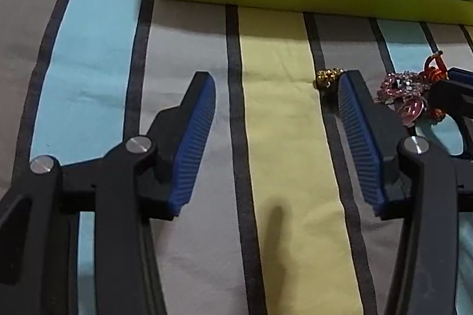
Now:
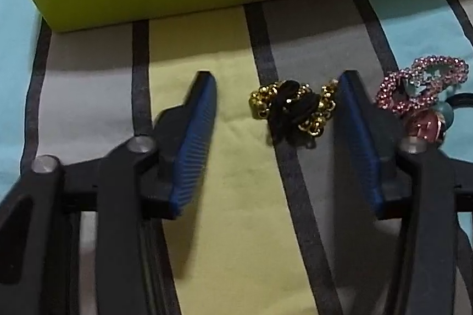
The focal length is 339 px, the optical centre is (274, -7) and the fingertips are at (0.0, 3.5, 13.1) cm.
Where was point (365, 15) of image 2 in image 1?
[377, 37]
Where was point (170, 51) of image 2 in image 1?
[254, 31]
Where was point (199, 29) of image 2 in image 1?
[273, 20]
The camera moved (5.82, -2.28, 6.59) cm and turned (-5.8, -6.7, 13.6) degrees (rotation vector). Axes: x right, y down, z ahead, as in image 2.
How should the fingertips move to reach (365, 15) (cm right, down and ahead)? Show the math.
Same point in image 1: (377, 37)
Lens distortion: small
Without the rotation = (377, 37) rotated by (5.8, 6.7, -13.6) degrees = (425, -27)
Shift in x = 425 - 365 = 60 px
Pixels from centre = 425 - 274 = 151 px
Depth = (focal length * move right - pixels from centre * move ahead) / shift = (339 * 5.82 - 151 * 6.59) / 60 = (1972.98 - 995.09) / 60 = 977.89 / 60 = 16.3 cm
Right of the camera ~ 4.5 cm
Down from the camera ~ 1.1 cm
From the fingertips = (right, down, depth) - fingertips = (4.5, 1.1, 16.3) - (0.0, 3.5, 13.1) = (4.5, -2.4, 3.2) cm
Is that point where the fingertips would close? no
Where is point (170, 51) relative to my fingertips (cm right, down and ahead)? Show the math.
Same point in image 1: (254, 31)
Lens distortion: small
Without the rotation = (254, 31) rotated by (5.8, 6.7, -13.6) degrees = (299, -4)
Shift in x = 299 - 170 = 129 px
Pixels from centre = 299 - 274 = 25 px
Depth = (focal length * move right - pixels from centre * move ahead) / shift = (339 * 5.82 - 25 * 6.59) / 129 = (1972.98 - 164.75) / 129 = 1808.23 / 129 = 14.0 cm
Right of the camera ~ -4.5 cm
Down from the camera ~ 2.5 cm
From the fingertips = (right, down, depth) - fingertips = (-4.5, 2.5, 14.0) - (0.0, 3.5, 13.1) = (-4.5, -1.0, 0.9) cm
Is that point where the fingertips would close? maybe
